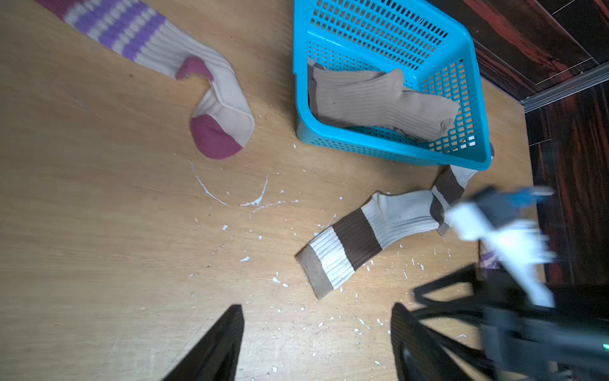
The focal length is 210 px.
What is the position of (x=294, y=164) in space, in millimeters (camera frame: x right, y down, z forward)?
(-22, -39, 326)

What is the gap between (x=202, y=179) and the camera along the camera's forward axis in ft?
0.884

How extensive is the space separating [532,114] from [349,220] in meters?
0.827

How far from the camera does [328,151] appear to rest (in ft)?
1.170

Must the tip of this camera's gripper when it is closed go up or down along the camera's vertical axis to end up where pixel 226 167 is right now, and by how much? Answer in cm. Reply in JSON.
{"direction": "up", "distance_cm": 8.0}

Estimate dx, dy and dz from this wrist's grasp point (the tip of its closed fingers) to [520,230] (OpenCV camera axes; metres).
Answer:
(0.173, -0.021, 0.079)

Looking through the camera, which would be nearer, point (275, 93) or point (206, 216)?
point (206, 216)

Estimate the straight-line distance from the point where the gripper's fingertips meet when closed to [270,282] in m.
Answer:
0.205

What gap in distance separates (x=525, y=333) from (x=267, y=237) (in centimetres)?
26.4

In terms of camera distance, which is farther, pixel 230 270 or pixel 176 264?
pixel 230 270

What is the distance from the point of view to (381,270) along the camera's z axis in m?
0.361

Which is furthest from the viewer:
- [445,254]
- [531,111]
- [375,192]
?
[531,111]

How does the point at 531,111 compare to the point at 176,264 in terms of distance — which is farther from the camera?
the point at 531,111

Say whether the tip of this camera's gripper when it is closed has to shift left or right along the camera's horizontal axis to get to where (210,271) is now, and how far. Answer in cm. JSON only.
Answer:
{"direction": "left", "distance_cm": 11.9}

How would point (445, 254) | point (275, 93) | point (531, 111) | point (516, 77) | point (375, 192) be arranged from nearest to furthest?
point (275, 93), point (375, 192), point (445, 254), point (516, 77), point (531, 111)

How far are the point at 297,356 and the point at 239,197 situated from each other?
0.692 feet

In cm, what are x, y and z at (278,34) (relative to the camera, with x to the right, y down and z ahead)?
(-5.2, -24.4, 35.2)

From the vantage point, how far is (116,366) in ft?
0.691

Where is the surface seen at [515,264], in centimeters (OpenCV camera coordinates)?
(17.6, 5.8, 18.2)

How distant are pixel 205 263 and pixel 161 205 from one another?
0.081 meters

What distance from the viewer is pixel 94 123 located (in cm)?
23.4

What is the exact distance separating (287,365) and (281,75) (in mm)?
392

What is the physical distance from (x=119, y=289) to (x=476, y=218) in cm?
34.7

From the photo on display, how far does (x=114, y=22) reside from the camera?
0.254 metres

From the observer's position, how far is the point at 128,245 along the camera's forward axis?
9.01 inches

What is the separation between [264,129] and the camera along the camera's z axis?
1.034 feet

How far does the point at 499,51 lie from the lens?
0.571m
